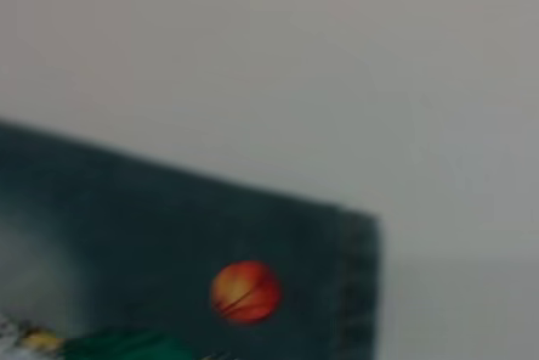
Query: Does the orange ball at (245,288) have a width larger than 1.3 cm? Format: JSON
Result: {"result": true}
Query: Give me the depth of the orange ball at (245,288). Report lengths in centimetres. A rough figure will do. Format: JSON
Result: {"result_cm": 31}
